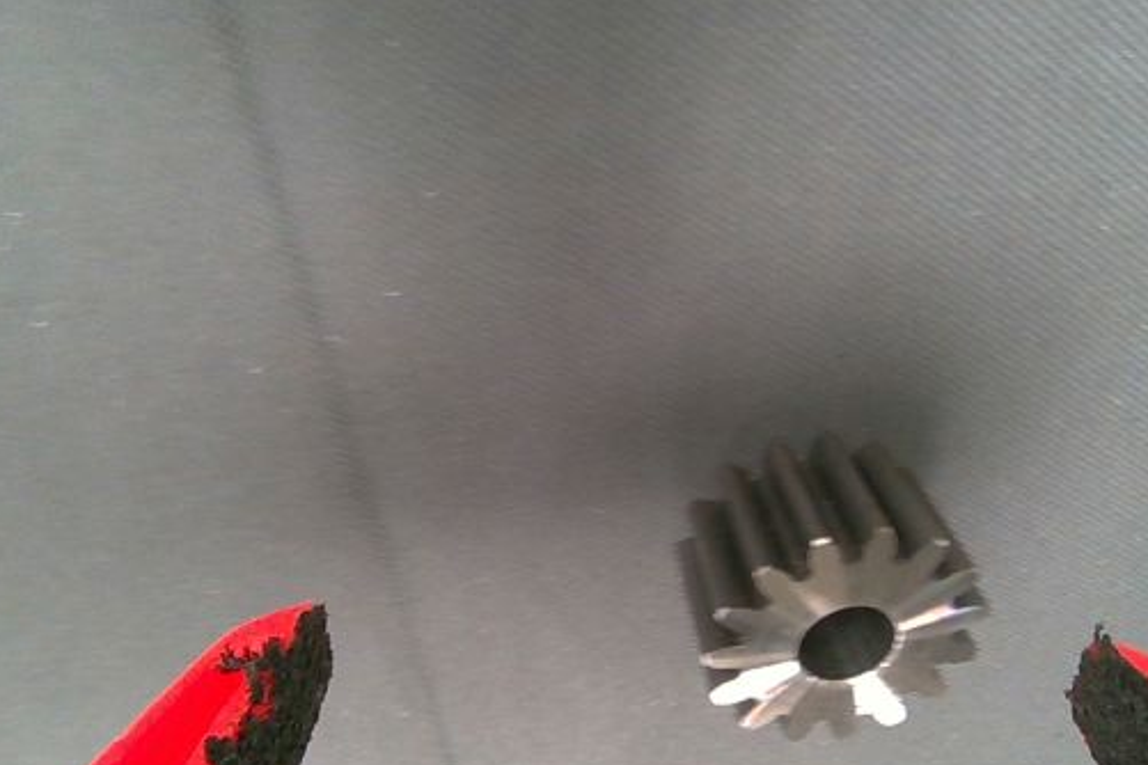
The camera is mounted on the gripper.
<question>What's the gear near (x=835, y=614)'s width? Answer in cm. Number only.</question>
<answer>3.7</answer>
<question>Where along the depth axis is the gear near (x=835, y=614), counting from the camera? Answer in cm. Number only.</question>
<answer>13.7</answer>
